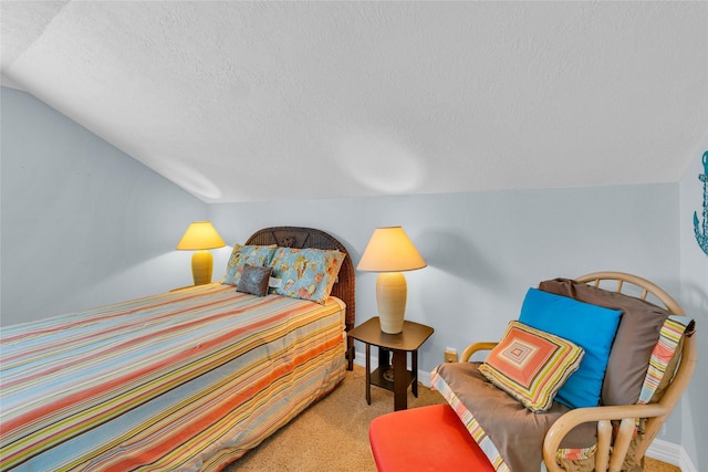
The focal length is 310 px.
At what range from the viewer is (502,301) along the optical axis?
1.98 metres

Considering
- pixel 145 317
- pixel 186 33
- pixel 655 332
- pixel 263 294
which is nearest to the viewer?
pixel 655 332

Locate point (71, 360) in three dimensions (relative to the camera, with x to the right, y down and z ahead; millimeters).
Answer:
(-1277, 565, 1386)

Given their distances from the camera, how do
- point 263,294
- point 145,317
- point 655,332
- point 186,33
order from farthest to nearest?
point 263,294, point 145,317, point 186,33, point 655,332

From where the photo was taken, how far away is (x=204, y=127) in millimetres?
2260

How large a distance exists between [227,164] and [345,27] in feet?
5.83

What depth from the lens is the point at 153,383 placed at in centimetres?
129

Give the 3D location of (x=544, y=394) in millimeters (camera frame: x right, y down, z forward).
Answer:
(686, 569, 1103)

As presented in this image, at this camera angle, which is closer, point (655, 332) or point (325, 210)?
point (655, 332)

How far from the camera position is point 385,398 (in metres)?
2.14

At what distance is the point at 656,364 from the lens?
1.04m

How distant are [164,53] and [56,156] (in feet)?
6.12

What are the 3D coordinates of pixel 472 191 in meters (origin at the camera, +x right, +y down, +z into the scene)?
(0.80, -0.30, 2.08)

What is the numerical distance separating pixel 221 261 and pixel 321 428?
238 centimetres

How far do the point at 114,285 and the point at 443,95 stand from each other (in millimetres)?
3430

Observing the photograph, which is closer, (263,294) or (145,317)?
(145,317)

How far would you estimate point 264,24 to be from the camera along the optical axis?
138 cm

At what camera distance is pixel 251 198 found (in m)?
3.25

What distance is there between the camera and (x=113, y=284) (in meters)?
3.04

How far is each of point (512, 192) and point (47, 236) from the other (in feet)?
12.2

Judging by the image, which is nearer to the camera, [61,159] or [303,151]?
[303,151]

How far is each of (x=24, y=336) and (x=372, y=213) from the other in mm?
2242

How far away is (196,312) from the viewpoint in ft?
6.68
